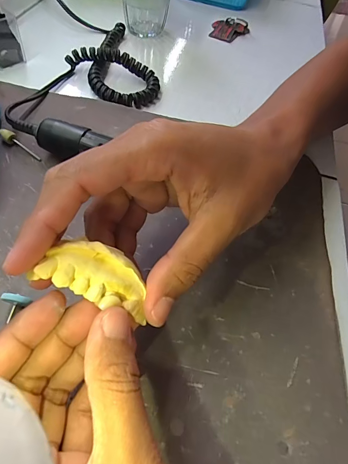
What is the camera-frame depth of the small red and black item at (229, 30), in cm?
44.3
